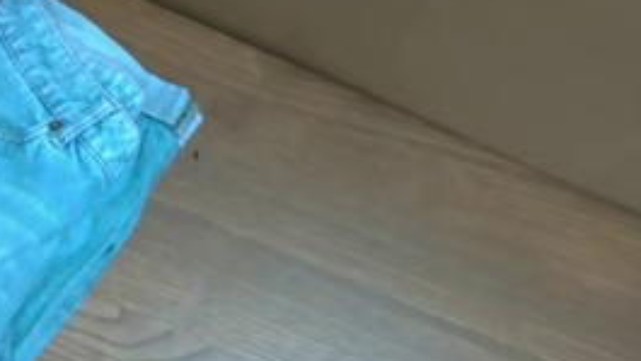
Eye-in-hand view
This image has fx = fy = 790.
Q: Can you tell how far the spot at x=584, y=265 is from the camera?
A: Around 68.5 centimetres
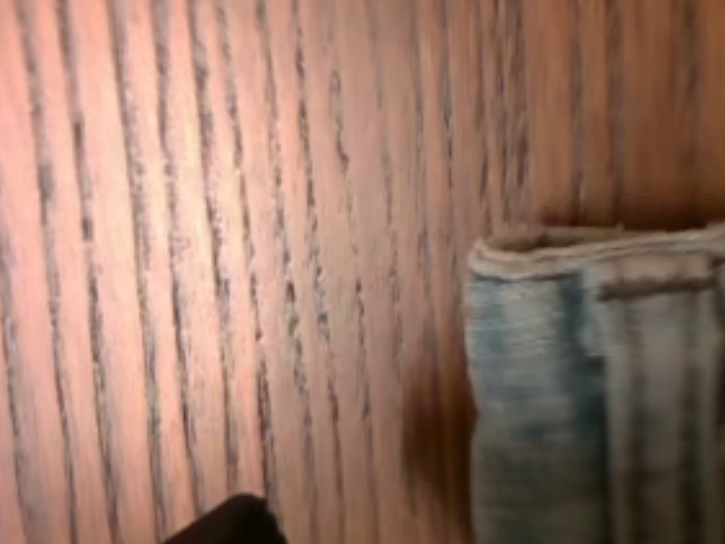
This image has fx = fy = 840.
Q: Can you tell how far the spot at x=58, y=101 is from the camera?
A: Around 12.1 centimetres
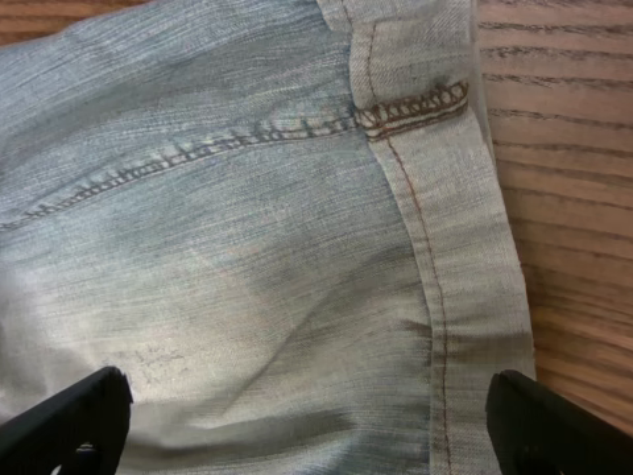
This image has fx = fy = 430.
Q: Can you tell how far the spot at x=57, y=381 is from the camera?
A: Around 22.5 centimetres
